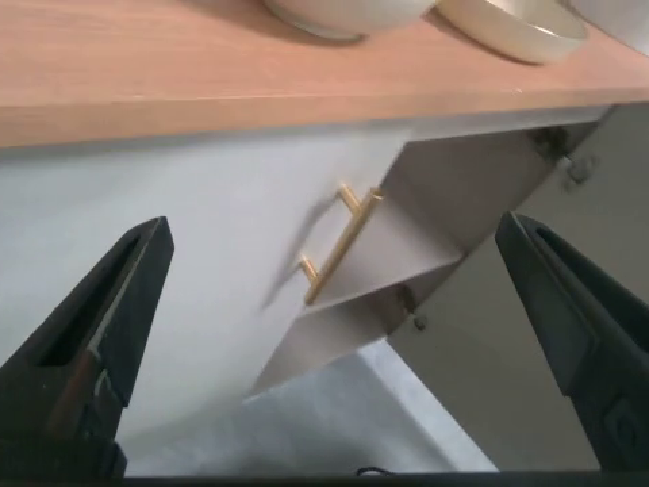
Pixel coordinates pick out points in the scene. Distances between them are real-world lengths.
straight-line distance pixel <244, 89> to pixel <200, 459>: 777 millimetres
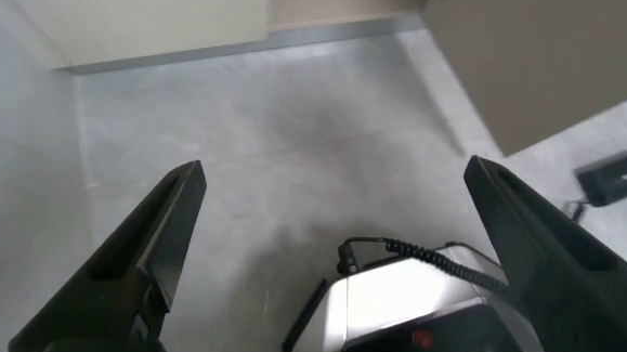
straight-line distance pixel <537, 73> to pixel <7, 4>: 840 millimetres
